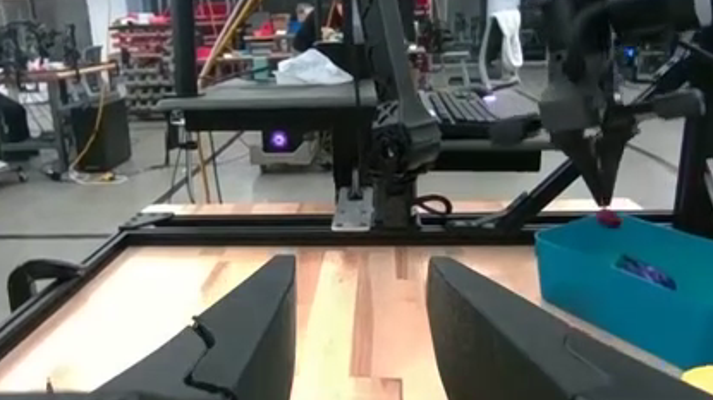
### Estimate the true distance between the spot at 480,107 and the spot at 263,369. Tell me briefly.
The distance of the spot at 480,107 from the spot at 263,369 is about 1.006 m.

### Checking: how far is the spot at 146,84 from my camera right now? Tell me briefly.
Relative to the camera, the spot at 146,84 sits at a depth of 4.181 m.

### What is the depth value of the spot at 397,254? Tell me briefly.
The camera is separated from the spot at 397,254 by 0.704 m.

